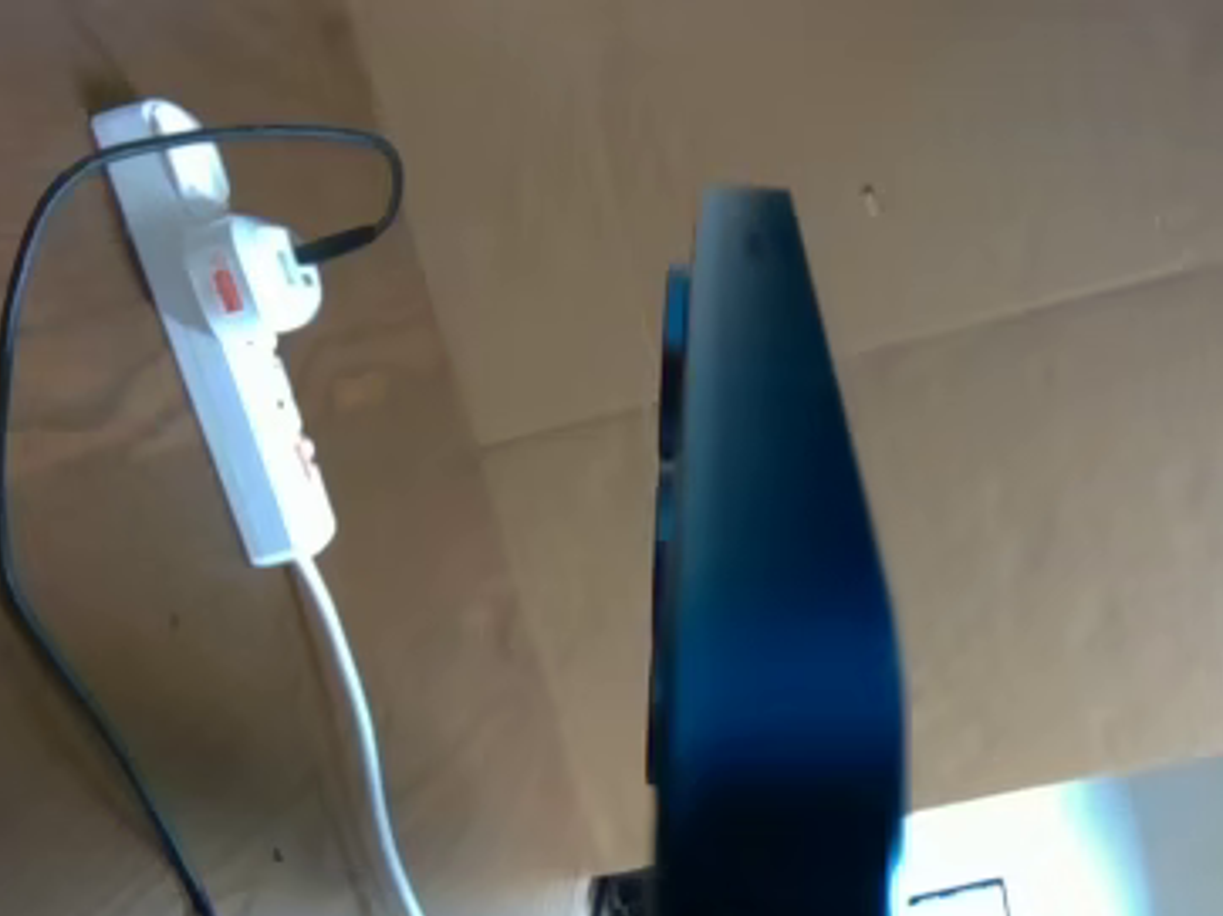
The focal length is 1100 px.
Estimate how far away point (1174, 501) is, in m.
0.897
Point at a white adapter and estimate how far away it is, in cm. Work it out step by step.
Pixel: (234, 288)
Edge pixels: (183, 148), (328, 537)
Apparent size = √((328 - 183)² + (537 - 148)²) = 415 px
Actual size ≈ 18.5 cm
Depth = focal length × actual size / apparent size = 1100 × 18.5 / 415 = 49.0 cm
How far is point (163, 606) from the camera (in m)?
0.439
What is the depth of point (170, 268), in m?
0.471
